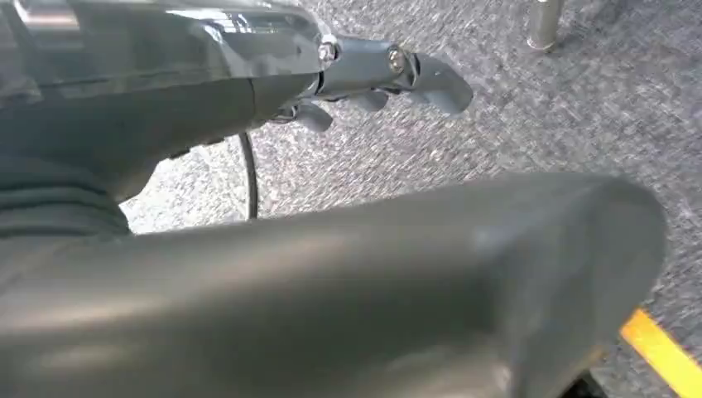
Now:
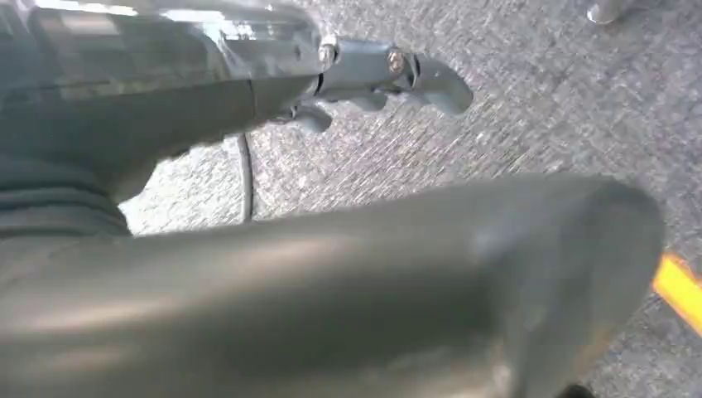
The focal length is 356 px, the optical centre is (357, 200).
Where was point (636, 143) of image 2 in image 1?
[574, 161]
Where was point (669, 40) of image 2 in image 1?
[604, 64]
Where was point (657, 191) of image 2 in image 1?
hidden
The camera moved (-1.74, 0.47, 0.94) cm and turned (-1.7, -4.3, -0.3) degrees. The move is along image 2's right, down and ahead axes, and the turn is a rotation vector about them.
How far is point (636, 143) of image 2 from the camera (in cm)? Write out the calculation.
Same point in image 1: (574, 161)
Lens distortion: small
Without the rotation = (574, 161) rotated by (1.7, 4.3, 0.3) degrees = (614, 149)
Disparity in x = 614 − 636 = -22 px
Pixels from centre = 614 − 357 = 257 px
Depth = (focal length × move right − pixels from centre × move ahead) / disparity = (356 × (-1.74) − 257 × 0.94) / (-22) = (-619.44 − 241.58) / (-22) = -861.02 / (-22) = 39.1 cm
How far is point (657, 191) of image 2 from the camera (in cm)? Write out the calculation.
Same point in image 1: hidden, so can't triangulate
Depth by eye ≈ 37.9 cm
